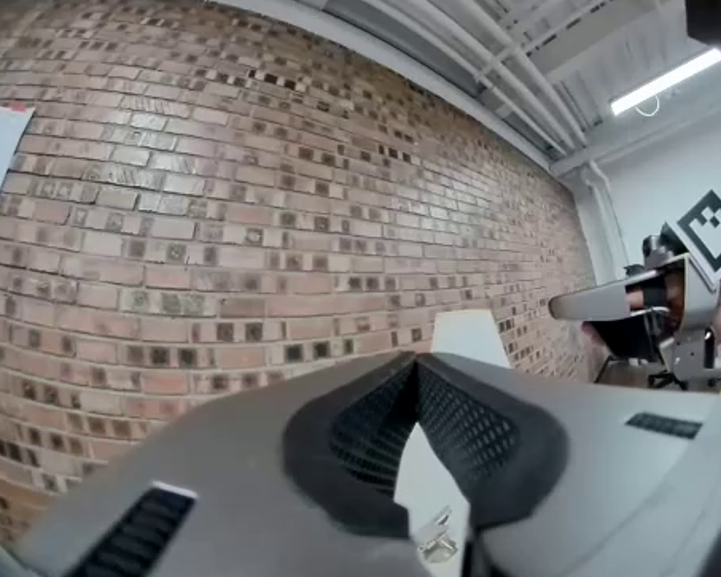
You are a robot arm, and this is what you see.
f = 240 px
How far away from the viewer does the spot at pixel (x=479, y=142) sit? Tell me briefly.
Around 119.0 cm.
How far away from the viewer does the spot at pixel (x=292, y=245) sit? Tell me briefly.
Around 64.6 cm.
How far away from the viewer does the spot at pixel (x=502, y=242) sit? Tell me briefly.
Around 113.0 cm.
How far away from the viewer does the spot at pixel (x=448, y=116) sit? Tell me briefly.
Around 106.1 cm.
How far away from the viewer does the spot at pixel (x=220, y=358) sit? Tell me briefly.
Around 54.6 cm.
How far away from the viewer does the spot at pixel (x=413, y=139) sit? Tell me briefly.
Around 90.6 cm.
